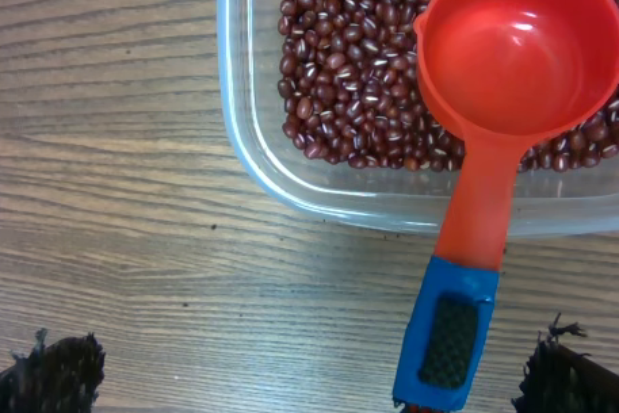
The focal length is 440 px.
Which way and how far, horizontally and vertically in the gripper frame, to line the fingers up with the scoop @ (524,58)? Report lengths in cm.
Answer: right by 7.4, up by 5.2
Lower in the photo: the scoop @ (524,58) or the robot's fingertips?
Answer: the robot's fingertips
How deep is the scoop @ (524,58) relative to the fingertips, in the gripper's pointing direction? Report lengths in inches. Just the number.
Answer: 3.7
